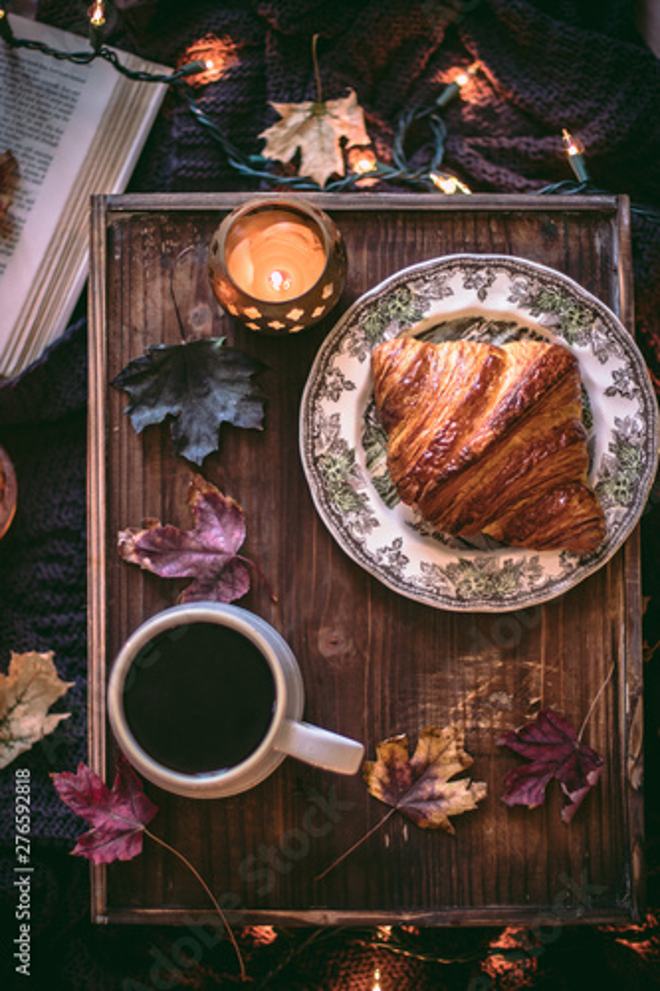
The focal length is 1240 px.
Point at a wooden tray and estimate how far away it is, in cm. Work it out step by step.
Pixel: (357, 615)
Endpoints: (238, 199), (446, 924)
Size in pixels = √((446 - 238)² + (924 - 199)²) = 754 px
Real size ≈ 42.9 cm
Depth = focal length × real size / size in pixels = 1240 × 42.9 / 754 = 70.6 cm
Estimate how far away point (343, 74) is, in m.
0.824
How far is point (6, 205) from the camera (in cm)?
81.9
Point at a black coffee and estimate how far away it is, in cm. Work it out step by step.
Pixel: (199, 698)
Endpoints: (141, 746), (256, 649)
Size in pixels = √((256 - 141)² + (746 - 649)²) = 150 px
Real size ≈ 7.7 cm
Depth = focal length × real size / size in pixels = 1240 × 7.7 / 150 = 63.7 cm
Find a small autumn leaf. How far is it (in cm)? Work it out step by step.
Pixel: (119, 823)
Endpoints: (68, 771), (246, 978)
Size in pixels = √((246 - 68)² + (978 - 771)²) = 273 px
Real size ≈ 15.2 cm
Depth = focal length × real size / size in pixels = 1240 × 15.2 / 273 = 69.0 cm
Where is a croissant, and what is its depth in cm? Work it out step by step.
Pixel: (490, 440)
Endpoints: (383, 343), (601, 542)
Size in pixels = √((601 - 383)² + (542 - 343)²) = 295 px
Real size ≈ 15.7 cm
Depth = focal length × real size / size in pixels = 1240 × 15.7 / 295 = 66.0 cm
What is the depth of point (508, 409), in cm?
65.1
